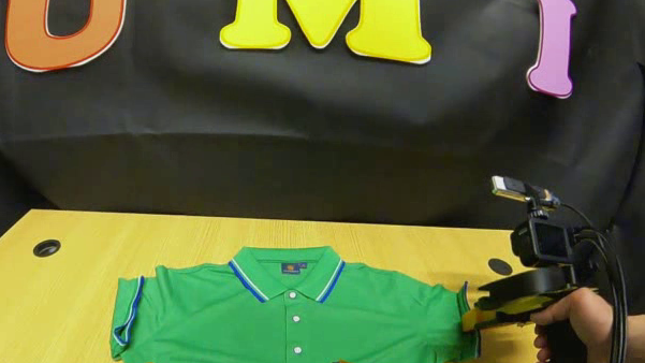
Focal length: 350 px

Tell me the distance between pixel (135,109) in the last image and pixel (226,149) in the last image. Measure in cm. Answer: Approximately 17.7 cm.
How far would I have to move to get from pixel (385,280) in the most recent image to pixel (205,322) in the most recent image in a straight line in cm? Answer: Approximately 26.1 cm.
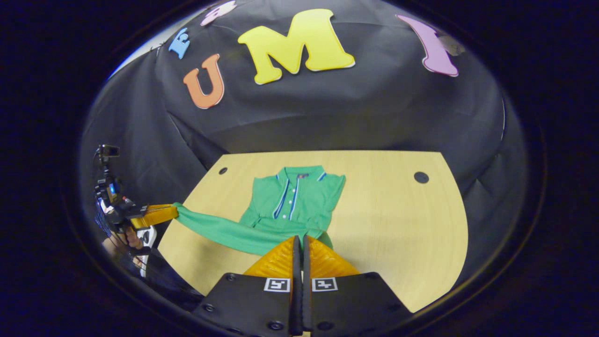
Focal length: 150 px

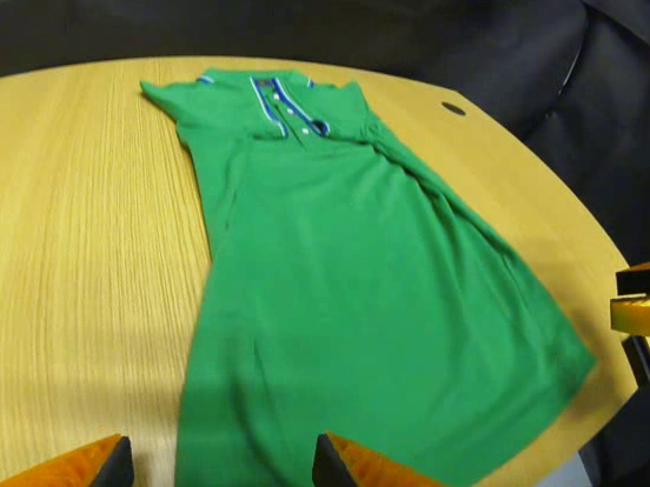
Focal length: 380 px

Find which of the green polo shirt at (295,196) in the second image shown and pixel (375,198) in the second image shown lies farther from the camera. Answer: The green polo shirt at (295,196) in the second image shown.
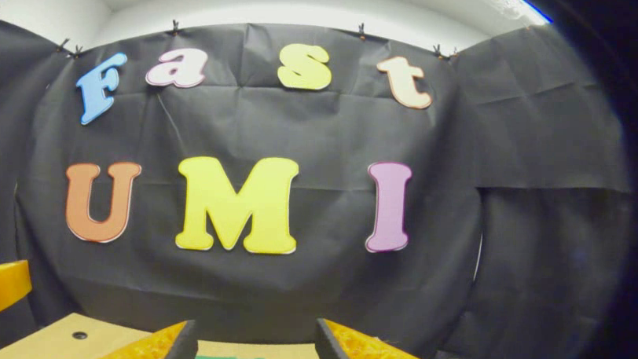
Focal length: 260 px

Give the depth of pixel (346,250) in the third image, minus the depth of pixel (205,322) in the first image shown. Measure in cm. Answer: -7.1 cm.
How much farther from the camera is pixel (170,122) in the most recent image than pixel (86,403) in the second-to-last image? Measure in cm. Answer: 55.3 cm.
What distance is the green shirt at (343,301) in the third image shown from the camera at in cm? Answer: Approximately 24.6 cm.
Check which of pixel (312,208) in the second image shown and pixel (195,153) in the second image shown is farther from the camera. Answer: Pixel (195,153) in the second image shown.
